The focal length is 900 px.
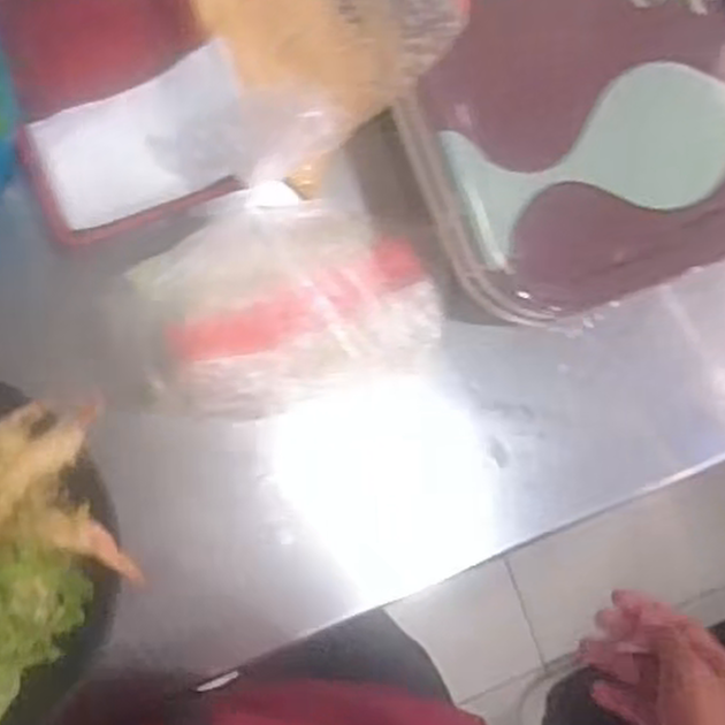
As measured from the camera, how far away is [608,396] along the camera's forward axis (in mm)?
622

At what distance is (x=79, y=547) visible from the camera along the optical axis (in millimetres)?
405

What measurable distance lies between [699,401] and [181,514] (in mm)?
349

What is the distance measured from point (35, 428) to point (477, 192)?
0.27 metres

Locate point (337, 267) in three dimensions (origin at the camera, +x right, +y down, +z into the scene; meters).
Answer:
(-0.017, -0.050, 0.493)

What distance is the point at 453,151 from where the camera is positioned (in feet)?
1.70

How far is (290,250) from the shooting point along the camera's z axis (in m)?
0.48

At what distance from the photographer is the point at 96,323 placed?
0.52 meters

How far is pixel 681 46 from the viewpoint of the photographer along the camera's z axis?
23.25 inches

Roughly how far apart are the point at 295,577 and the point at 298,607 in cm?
1.8

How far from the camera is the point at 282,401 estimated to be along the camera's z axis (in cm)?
47.6

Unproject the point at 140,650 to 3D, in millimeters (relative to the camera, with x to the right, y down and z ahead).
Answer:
(-132, 171, 507)

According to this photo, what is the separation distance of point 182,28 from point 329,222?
18.2cm

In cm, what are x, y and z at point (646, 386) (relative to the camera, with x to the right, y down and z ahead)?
(17.9, 1.8, 62.7)

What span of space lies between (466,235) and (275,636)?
0.26 m

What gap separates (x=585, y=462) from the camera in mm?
623

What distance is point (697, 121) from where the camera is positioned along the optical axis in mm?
564

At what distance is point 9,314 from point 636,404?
406 mm
